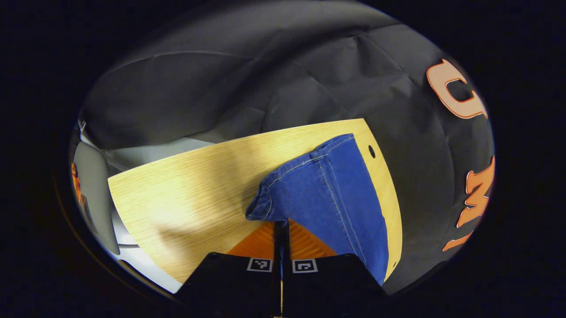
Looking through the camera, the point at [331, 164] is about 0.27 meters away.
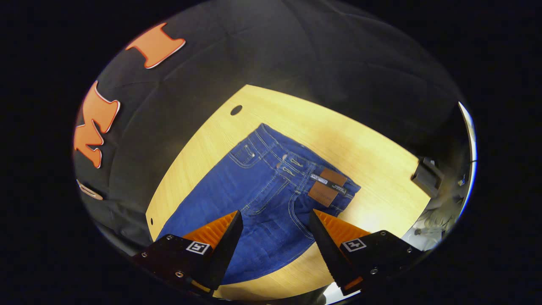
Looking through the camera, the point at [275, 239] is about 0.21 meters away.
